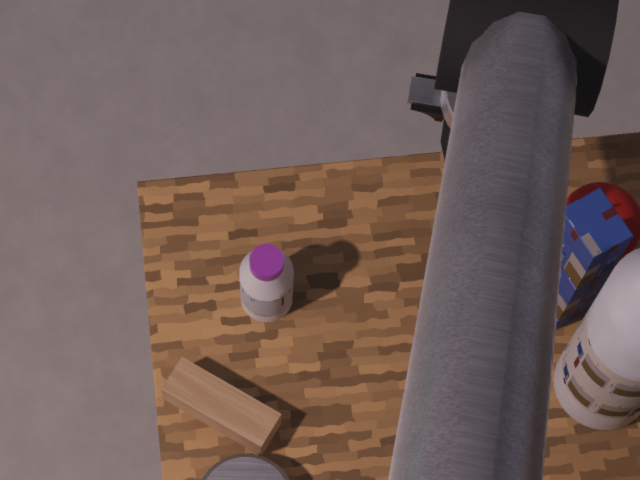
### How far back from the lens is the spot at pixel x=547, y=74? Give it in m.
0.94 m

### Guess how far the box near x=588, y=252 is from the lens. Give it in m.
1.22 m

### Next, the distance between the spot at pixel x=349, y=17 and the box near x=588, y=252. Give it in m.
1.32 m

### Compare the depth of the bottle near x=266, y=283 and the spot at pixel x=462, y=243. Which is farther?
The bottle near x=266, y=283

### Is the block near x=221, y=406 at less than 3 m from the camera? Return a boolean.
True

